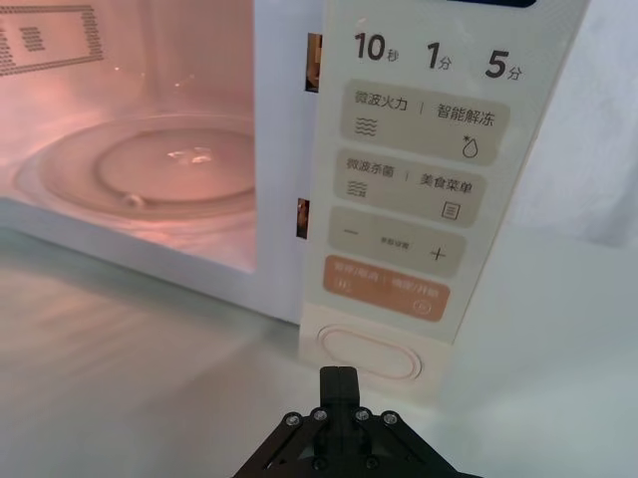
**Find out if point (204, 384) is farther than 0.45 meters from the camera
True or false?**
False.

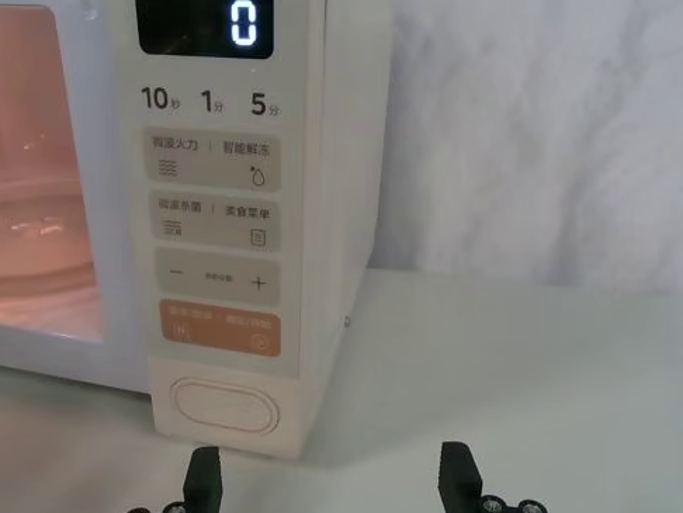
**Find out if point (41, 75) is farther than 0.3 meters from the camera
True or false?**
True.

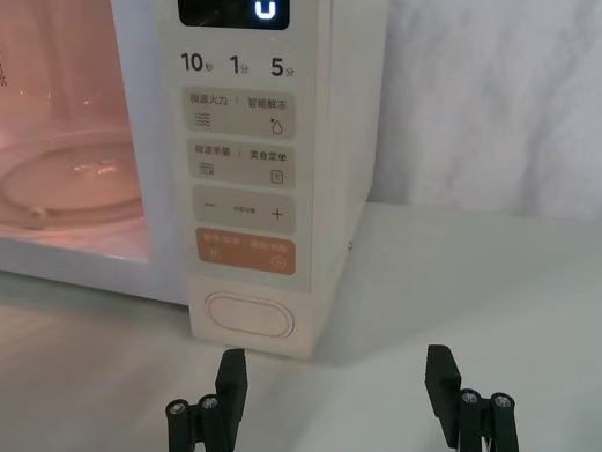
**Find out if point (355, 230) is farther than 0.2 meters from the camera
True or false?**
True.

